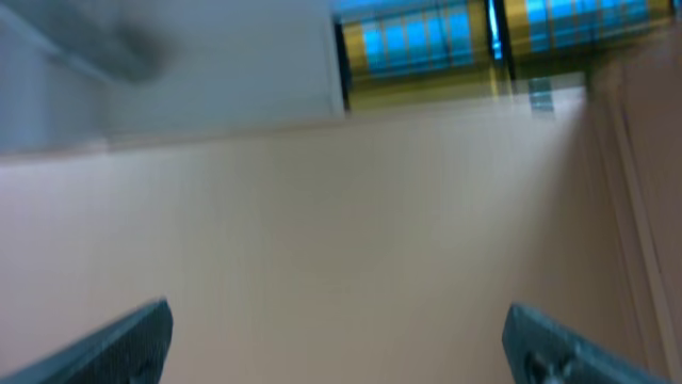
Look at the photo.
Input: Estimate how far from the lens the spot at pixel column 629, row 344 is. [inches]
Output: 26.7 in.
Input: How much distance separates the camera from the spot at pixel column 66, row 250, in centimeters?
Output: 75.5 cm.
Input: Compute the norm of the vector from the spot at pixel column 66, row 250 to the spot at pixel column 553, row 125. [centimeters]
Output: 107.9 cm.
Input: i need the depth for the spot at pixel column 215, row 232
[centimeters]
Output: 73.6 cm.
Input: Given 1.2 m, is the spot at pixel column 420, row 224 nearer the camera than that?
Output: Yep.
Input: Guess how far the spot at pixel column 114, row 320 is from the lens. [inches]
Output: 29.0 in.
